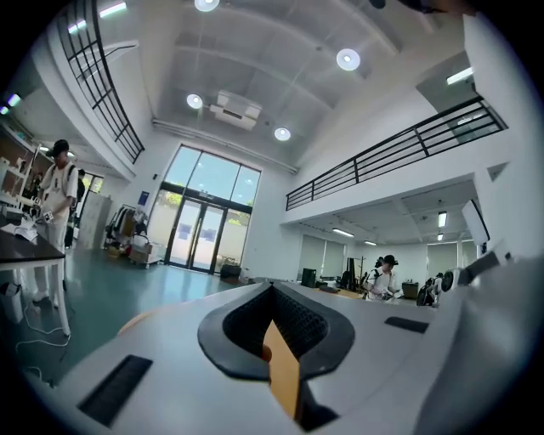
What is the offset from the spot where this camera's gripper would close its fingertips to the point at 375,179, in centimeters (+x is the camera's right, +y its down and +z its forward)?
(179.8, -79.6, 169.7)

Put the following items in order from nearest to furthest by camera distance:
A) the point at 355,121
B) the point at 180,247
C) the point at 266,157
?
the point at 355,121 < the point at 180,247 < the point at 266,157

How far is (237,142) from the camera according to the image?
4101 millimetres

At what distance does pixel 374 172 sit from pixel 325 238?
394.8 cm

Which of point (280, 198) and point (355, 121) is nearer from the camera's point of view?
point (355, 121)

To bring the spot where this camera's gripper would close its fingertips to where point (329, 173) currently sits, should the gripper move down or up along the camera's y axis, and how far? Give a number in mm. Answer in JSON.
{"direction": "up", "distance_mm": 1353}

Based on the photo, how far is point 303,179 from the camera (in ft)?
13.895

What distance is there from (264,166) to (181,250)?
413.1 cm

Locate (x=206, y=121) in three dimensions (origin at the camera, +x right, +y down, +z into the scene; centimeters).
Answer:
(-231.1, -363.7, 366.8)

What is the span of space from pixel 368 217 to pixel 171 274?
5237 millimetres

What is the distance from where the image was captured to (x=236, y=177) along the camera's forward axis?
4.484 m

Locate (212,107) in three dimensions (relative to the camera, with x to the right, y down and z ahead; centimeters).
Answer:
(-167.7, -337.5, 284.2)

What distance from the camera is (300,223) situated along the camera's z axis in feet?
16.301

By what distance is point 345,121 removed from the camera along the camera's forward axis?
2715 millimetres

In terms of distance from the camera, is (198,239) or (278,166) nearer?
(198,239)

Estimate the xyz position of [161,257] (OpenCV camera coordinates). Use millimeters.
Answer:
(-3284, 1068, 3168)

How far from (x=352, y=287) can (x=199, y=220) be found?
6.891 m

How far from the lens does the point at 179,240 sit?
351.2cm

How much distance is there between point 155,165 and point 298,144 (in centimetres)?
521.8

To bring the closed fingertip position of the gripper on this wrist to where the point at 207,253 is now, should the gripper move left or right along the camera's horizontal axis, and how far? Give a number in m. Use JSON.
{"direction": "left", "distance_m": 1.995}

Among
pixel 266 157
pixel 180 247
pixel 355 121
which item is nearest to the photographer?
pixel 355 121

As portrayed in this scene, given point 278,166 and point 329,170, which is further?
point 278,166

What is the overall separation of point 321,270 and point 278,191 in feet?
12.504

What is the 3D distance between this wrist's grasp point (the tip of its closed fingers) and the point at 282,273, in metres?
4.757

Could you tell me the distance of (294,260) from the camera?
4.756 meters

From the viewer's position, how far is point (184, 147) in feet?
12.374

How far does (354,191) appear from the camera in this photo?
2.199 meters
